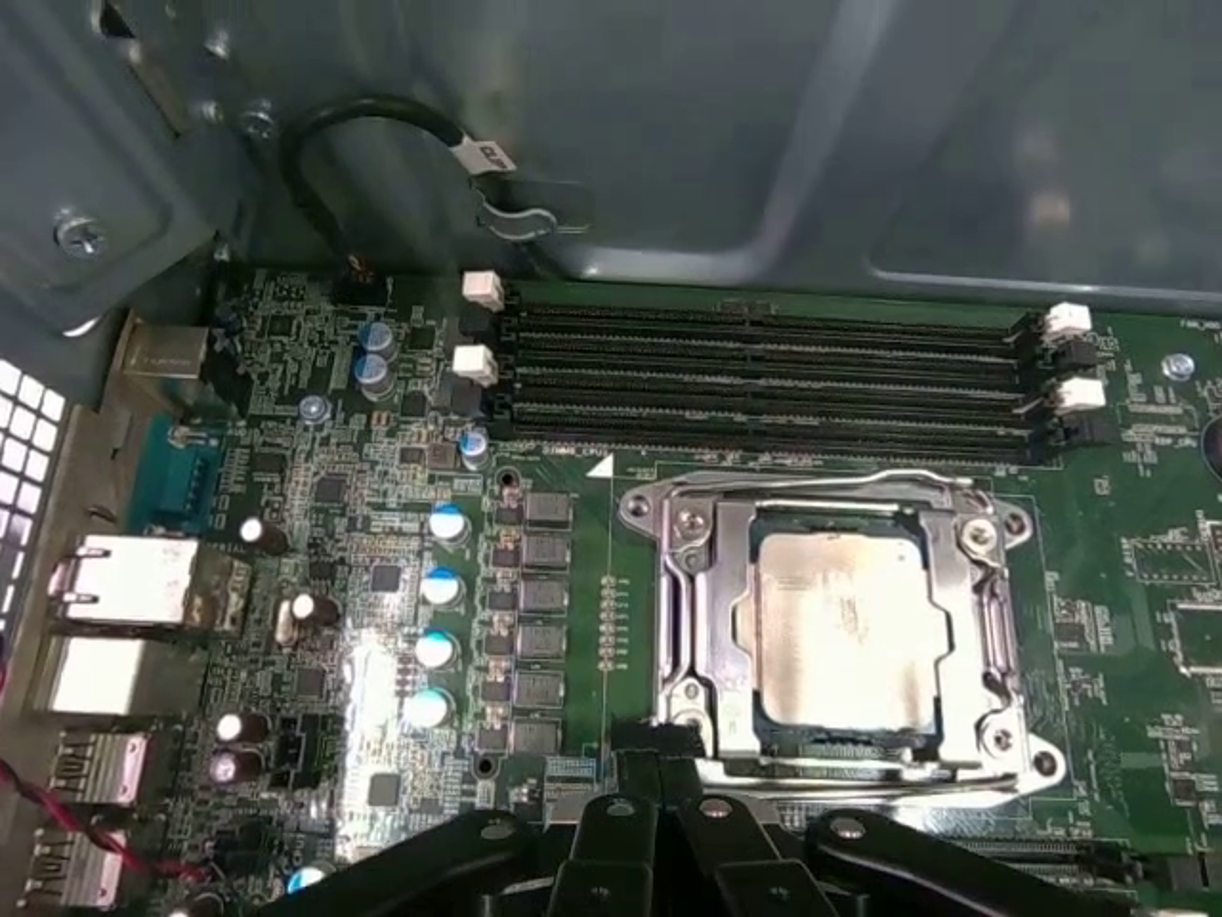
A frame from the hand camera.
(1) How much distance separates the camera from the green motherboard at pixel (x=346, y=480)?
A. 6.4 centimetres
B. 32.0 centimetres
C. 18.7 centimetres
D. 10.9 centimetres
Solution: C. 18.7 centimetres
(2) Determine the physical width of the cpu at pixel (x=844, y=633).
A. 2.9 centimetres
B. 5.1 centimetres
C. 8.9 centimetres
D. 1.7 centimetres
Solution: B. 5.1 centimetres
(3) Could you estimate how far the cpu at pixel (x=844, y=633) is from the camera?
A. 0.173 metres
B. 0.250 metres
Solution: A. 0.173 metres
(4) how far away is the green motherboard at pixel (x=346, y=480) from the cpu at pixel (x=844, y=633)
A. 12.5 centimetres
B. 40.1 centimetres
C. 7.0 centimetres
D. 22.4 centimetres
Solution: A. 12.5 centimetres
